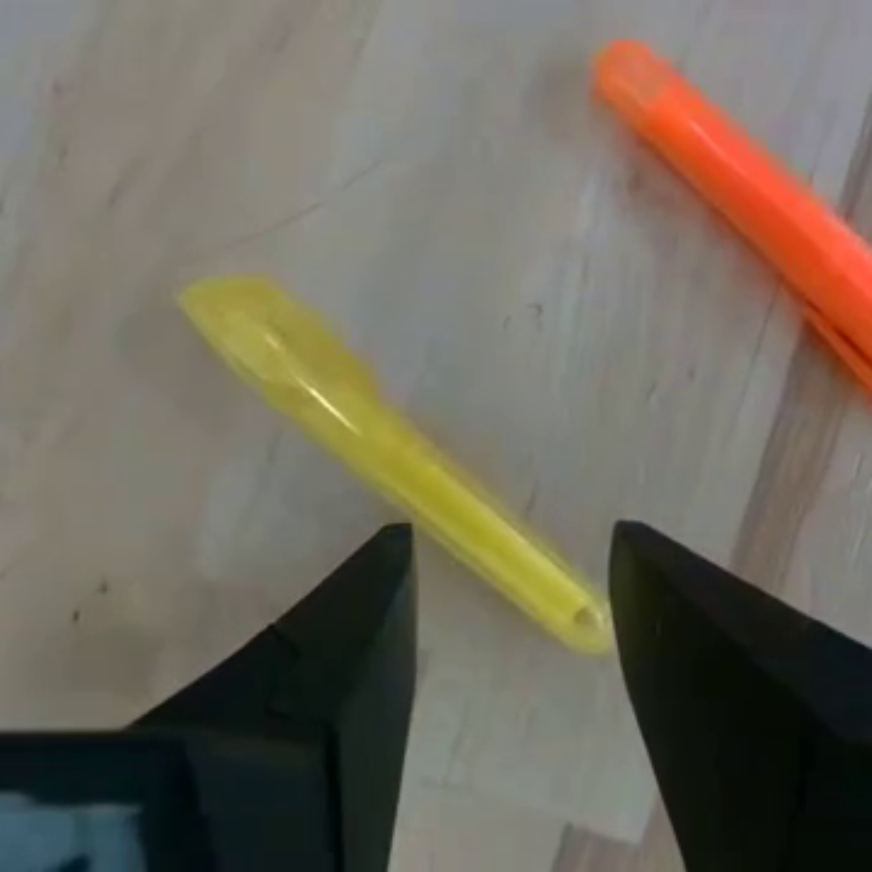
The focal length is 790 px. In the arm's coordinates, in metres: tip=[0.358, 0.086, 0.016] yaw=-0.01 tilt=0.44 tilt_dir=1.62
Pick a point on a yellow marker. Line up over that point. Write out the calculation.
Yellow marker: pixel (386, 461)
Where the gripper would land: (523, 554)
Offset right in the picture ≈ -0.021 m
Offset up in the picture ≈ 0.014 m
Picture right, in the arm's axes = (cos(yaw), sin(yaw)) = (cos(-0.01), sin(-0.01)) = (1.000, -0.010)
Picture up, in the arm's axes = (-sin(yaw), cos(yaw)) = (0.010, 1.000)
Move = offset right · picture right + offset up · picture up = -0.021 · (1.000, -0.010) + 0.014 · (0.010, 1.000) = (-0.021, 0.014) m
New position = tip + move = (0.358, 0.086) + (-0.021, 0.014) = (0.337, 0.100) m
Distance to move = √((-0.021)² + 0.014²) = 0.025 m
Lined up before the move (within 0.02 m)? 0.025 ≥ 0.02, so no
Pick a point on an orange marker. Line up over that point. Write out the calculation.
Orange marker: pixel (798, 243)
Where the gripper would land: (523, 554)
Offset right in the picture ≈ 0.044 m
Offset up in the picture ≈ 0.049 m
Picture right, in the arm's axes = (cos(yaw), sin(yaw)) = (cos(-0.01), sin(-0.01)) = (1.000, -0.010)
Picture up, in the arm's axes = (-sin(yaw), cos(yaw)) = (0.010, 1.000)
Move = offset right · picture right + offset up · picture up = 0.044 · (1.000, -0.010) + 0.049 · (0.010, 1.000) = (0.044, 0.049) m
New position = tip + move = (0.358, 0.086) + (0.044, 0.049) = (0.402, 0.135) m
Distance to move = √(0.044² + 0.049²) = 0.066 m
Lined up before the move (within 0.02 m)? 0.066 ≥ 0.02, so no
